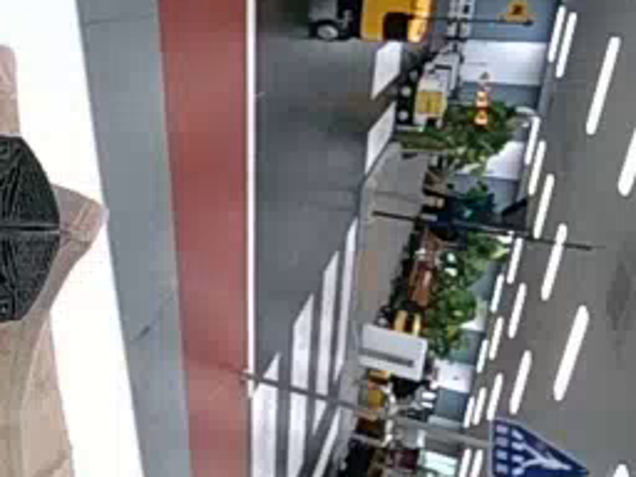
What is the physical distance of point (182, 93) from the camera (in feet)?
7.452

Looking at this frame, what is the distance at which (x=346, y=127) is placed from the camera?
540.8cm

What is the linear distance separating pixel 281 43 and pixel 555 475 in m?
2.872

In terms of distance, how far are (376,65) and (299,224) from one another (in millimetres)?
2857

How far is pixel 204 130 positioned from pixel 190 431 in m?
1.657

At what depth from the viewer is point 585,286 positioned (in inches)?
266.45

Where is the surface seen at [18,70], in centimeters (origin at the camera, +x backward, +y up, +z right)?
(-39.5, 13.4, -23.8)

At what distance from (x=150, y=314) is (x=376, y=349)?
5690 millimetres

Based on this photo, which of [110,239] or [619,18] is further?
[619,18]

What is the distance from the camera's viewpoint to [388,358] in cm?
763.2

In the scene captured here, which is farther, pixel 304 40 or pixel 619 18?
pixel 619 18

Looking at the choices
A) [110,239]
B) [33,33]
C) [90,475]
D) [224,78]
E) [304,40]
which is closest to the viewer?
[33,33]

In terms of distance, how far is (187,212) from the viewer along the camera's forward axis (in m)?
2.510

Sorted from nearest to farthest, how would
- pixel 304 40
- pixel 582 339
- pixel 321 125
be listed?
pixel 304 40 < pixel 321 125 < pixel 582 339

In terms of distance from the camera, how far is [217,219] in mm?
2843

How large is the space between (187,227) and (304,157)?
1.849m

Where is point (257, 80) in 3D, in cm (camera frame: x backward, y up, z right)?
(-305.1, 90.5, -35.5)

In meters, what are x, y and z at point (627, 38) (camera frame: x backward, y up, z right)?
(-6.938, 2.396, 3.644)

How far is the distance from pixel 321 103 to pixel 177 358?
8.474 ft

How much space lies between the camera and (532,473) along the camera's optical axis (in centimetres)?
303.4

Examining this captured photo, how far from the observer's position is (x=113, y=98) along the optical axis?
70.92 inches

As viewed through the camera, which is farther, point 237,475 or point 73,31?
point 237,475

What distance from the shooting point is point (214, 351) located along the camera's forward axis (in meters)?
3.107
